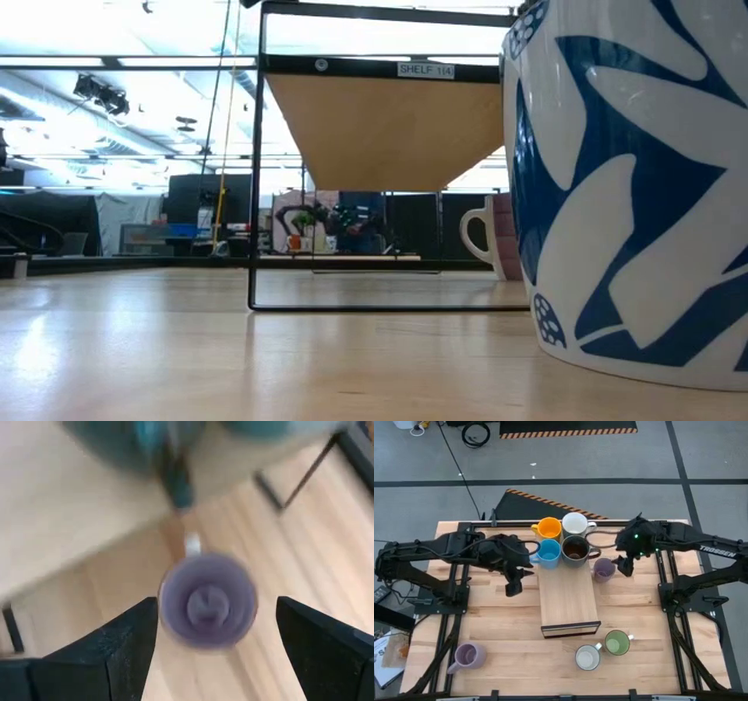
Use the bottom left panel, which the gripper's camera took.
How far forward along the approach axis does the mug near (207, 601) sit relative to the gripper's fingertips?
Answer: Around 10.9 cm.
